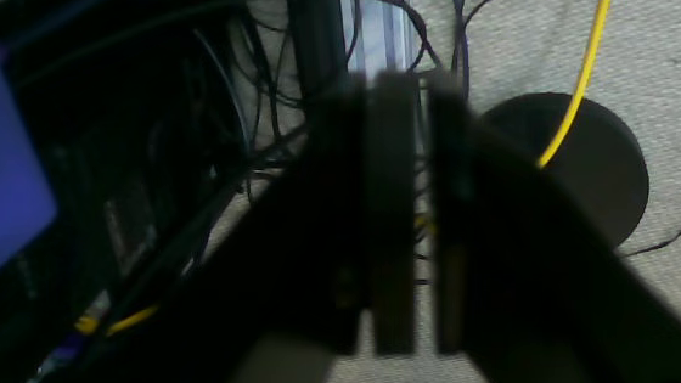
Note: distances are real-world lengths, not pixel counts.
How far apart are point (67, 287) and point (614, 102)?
52.0 cm

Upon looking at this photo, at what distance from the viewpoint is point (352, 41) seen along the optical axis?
26.01 inches

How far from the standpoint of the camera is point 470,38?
63.8cm

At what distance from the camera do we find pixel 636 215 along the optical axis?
0.70m

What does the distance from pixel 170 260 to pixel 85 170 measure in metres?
0.16

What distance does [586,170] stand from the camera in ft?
2.25

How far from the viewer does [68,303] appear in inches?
21.43

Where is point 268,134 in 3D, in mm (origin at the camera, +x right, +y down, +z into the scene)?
(-78, -65, 760)

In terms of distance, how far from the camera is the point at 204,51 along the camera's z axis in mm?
682

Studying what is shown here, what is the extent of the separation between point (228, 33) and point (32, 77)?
0.23 meters

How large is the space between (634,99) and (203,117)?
43.9 centimetres

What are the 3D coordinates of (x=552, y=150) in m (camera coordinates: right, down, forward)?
(0.216, -0.042, 0.653)

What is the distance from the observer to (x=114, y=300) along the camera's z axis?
2.002 ft

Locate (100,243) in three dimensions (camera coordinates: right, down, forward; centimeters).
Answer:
(-19.4, 4.2, 57.6)

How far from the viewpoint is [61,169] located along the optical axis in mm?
510

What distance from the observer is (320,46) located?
26.44 inches
